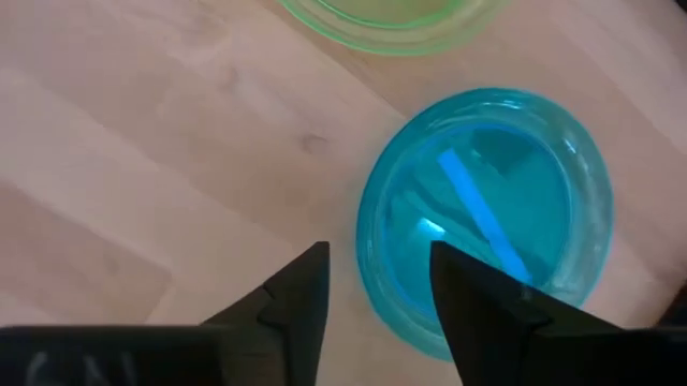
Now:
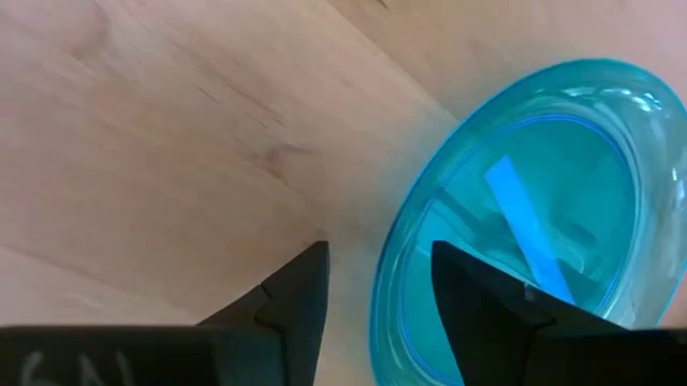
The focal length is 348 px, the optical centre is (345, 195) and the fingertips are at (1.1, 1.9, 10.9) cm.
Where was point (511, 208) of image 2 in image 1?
[461, 187]
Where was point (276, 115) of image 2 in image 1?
[306, 118]
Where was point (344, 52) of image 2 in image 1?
[343, 85]
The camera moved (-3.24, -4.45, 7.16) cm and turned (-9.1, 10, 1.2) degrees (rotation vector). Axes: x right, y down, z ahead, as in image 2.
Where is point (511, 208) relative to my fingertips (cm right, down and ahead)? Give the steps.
Match in image 1: (461, 187)
Lens distortion: small
With the camera's turn undone = (461, 187) rotated by (9.1, -10, -1.2) degrees = (397, 131)
Parallax in x = 397 - 511 = -114 px
Pixels from centre = 397 - 345 = 52 px
Depth = (focal length * move right - pixels from centre * move ahead) / parallax = (348 * (-3.24) - 52 * 7.16) / (-114) = (-1127.52 - 372.32) / (-114) = -1499.84 / (-114) = 13.2 cm
Right of the camera = (x - centre x) * depth / focal length = (511 - 345) * 13.2 / 348 = 6.3 cm
Down from the camera = (y - centre y) * depth / focal length = (208 - 195) * 13.2 / 348 = 0.5 cm
From the fingertips = (right, down, depth) - fingertips = (6.3, 0.5, 13.2) - (1.1, 1.9, 10.9) = (5.2, -1.4, 2.3) cm
Is that point where the fingertips would close? no
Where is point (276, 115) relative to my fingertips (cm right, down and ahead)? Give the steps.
Match in image 1: (306, 118)
Lens distortion: small
With the camera's turn undone = (306, 118) rotated by (9.1, -10, -1.2) degrees = (236, 55)
Parallax in y = 55 - 115 = -60 px
Pixels from centre = 55 - 195 = -140 px
Depth = (focal length * move down - pixels from centre * move ahead) / parallax = (348 * (-4.45) - (-140) * 7.16) / (-60) = (-1548.6 - (-1002.4)) / (-60) = -546.2 / (-60) = 9.1 cm
Right of the camera = (x - centre x) * depth / focal length = (276 - 345) * 9.1 / 348 = -1.8 cm
Down from the camera = (y - centre y) * depth / focal length = (115 - 195) * 9.1 / 348 = -2.1 cm
From the fingertips = (right, down, depth) - fingertips = (-1.8, -2.1, 9.1) - (1.1, 1.9, 10.9) = (-2.9, -4.0, -1.8) cm
Is that point where the fingertips would close? no
